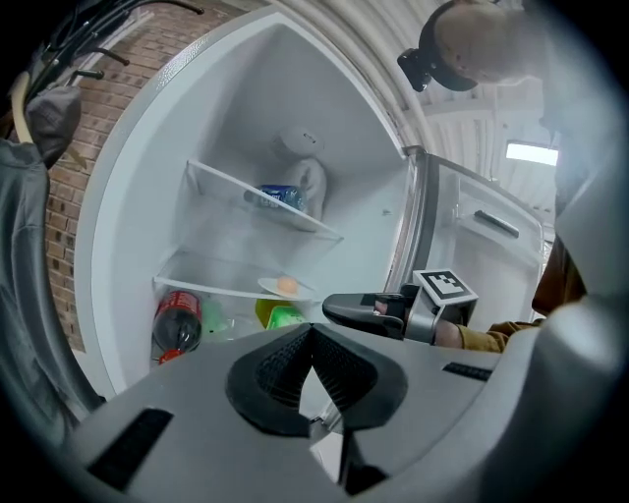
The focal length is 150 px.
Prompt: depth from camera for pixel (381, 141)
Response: 11.1 inches

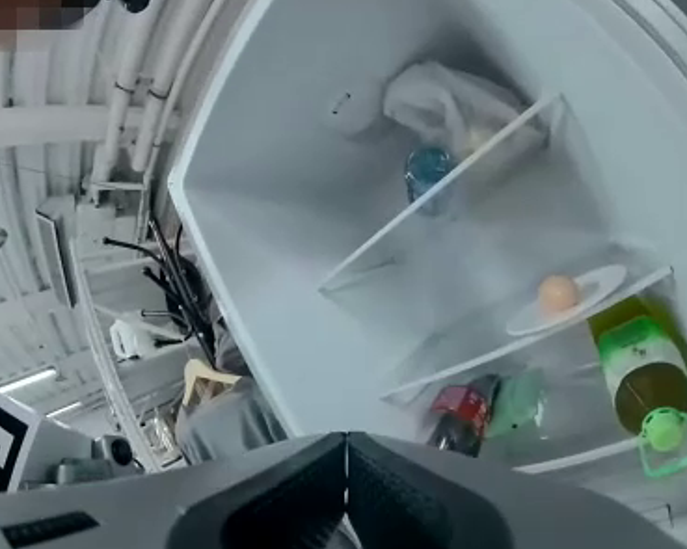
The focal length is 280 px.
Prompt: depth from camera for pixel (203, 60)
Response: 42.2 inches

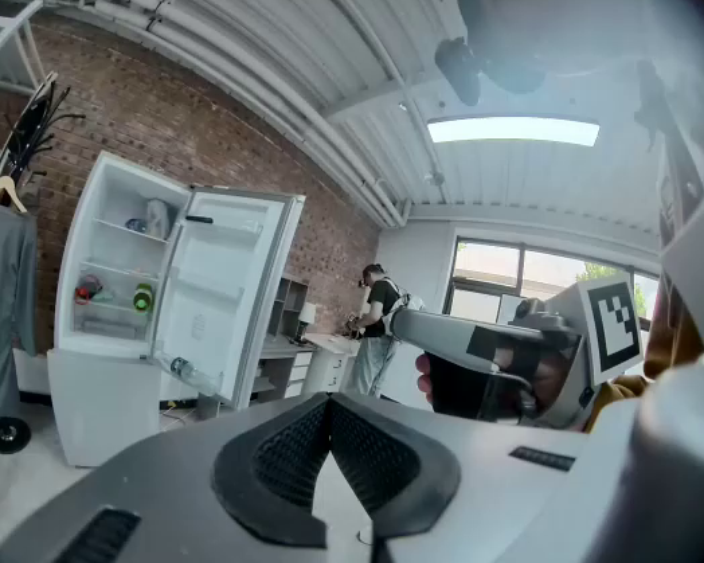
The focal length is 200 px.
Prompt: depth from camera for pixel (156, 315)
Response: 24.0 inches

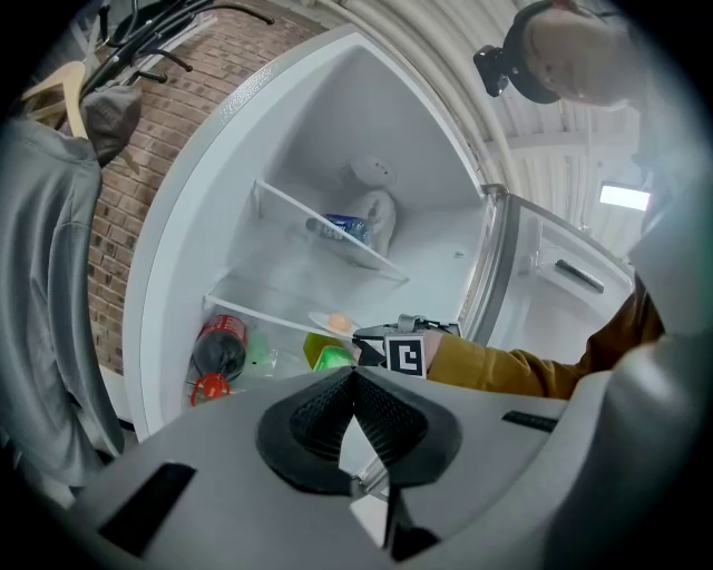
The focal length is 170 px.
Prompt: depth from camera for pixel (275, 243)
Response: 19.6 inches

